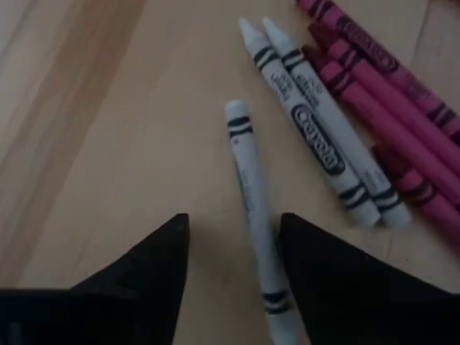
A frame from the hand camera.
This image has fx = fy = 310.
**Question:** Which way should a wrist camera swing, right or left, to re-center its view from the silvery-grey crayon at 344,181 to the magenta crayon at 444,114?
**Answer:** right

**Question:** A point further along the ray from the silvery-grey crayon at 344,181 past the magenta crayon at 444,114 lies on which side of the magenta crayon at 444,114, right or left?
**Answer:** right

